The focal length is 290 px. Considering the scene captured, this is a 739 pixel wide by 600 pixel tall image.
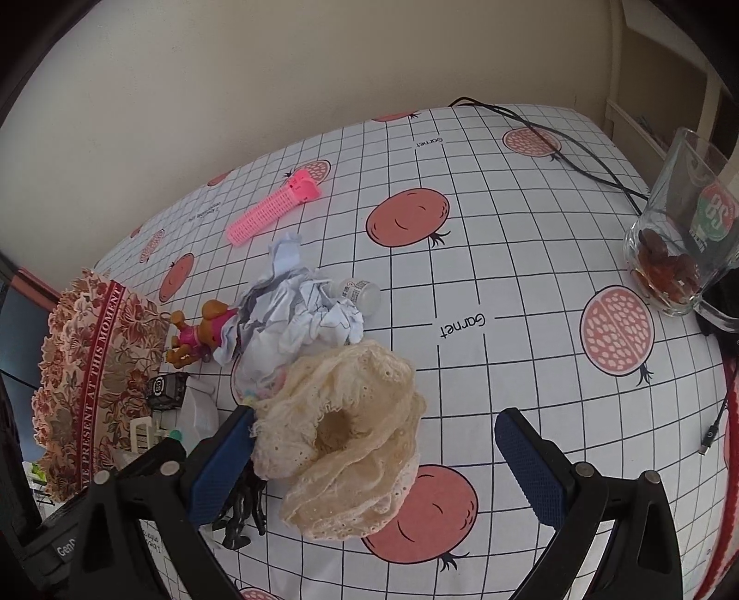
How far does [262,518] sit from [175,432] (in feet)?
0.291

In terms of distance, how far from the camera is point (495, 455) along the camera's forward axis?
0.137m

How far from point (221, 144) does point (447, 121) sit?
15.07 inches

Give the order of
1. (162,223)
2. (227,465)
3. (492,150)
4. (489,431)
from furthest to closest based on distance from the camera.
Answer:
(162,223), (492,150), (489,431), (227,465)

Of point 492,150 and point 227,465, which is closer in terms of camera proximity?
point 227,465

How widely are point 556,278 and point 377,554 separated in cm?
21.2

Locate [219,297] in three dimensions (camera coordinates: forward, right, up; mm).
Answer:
(248, -153, 28)

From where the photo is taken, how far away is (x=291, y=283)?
0.468ft

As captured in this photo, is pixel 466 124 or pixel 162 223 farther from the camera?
pixel 162 223

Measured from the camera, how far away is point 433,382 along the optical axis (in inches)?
6.44

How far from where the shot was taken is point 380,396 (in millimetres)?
124

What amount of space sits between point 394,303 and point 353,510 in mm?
130

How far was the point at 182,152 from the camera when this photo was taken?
36.7 centimetres

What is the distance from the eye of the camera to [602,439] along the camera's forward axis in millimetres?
118

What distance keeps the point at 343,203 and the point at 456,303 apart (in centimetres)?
14.6

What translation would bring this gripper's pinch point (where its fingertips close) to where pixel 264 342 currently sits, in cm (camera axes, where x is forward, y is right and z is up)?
(0.9, -5.8, 2.8)

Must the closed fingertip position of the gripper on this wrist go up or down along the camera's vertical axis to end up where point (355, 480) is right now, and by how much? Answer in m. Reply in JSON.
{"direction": "down", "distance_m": 0.030}

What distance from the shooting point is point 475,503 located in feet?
0.422

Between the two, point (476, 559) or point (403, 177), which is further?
point (403, 177)

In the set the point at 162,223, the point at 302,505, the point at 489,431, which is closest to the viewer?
the point at 302,505

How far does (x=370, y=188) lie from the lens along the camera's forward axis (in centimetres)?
24.5

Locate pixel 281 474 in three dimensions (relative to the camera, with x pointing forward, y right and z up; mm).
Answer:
(108, -41, -66)

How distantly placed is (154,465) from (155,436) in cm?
12.4

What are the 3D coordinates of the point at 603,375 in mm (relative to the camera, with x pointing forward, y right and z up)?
(131, 141, -31)

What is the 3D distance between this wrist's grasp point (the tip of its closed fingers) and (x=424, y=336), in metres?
0.063

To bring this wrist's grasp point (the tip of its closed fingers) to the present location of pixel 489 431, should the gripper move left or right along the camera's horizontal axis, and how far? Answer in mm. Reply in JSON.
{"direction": "right", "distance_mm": 63}

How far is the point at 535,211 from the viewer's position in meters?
0.188
